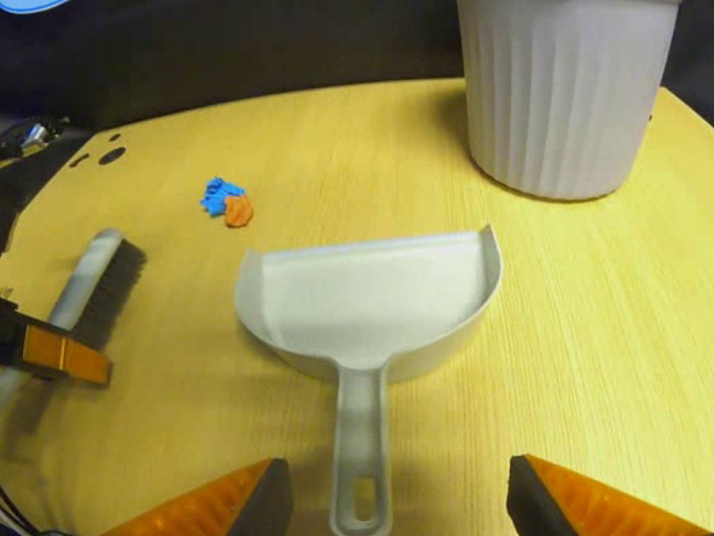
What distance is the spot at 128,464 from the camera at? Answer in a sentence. The distance from the camera to the spot at 128,464 comes out to 10.7 inches.
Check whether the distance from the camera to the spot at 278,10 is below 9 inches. No
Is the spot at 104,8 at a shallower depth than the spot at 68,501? No
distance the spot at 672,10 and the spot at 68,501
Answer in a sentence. The distance of the spot at 672,10 from the spot at 68,501 is about 26.8 inches.
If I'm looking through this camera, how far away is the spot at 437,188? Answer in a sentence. The distance from the camera to the spot at 437,188 is 17.9 inches.
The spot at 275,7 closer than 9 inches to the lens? No
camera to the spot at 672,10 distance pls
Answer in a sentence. The picture puts the spot at 672,10 at a depth of 9.0 inches.
